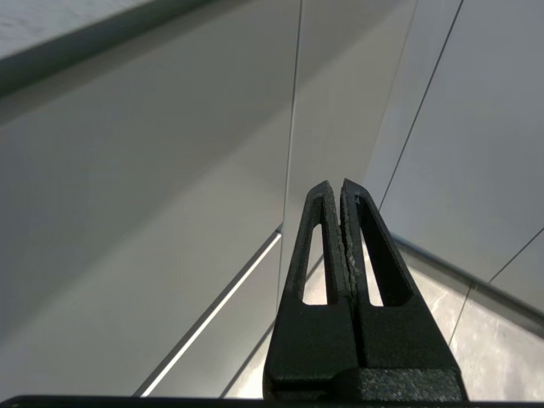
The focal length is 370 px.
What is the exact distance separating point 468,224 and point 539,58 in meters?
0.38

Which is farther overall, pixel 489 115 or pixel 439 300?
pixel 439 300

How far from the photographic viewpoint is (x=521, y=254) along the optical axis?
0.75 m

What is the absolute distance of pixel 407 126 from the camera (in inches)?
27.91

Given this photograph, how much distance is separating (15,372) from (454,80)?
0.67 m

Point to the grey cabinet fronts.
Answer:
(109,238)

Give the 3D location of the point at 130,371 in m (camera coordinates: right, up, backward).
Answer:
(-0.137, -0.163, -0.363)

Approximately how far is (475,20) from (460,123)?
17.8 centimetres

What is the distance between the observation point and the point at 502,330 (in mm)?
885

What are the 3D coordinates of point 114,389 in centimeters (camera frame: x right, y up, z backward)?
(-14.8, -17.6, -35.4)

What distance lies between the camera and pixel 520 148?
0.61 metres

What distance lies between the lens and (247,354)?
72.3 cm

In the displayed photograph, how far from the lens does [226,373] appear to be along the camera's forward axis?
65.6 centimetres

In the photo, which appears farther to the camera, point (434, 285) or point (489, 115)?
point (434, 285)

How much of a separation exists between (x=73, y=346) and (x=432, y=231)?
78.5cm

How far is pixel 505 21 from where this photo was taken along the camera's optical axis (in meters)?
0.51

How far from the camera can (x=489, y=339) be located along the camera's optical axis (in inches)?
34.27

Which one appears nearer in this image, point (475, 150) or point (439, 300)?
point (475, 150)
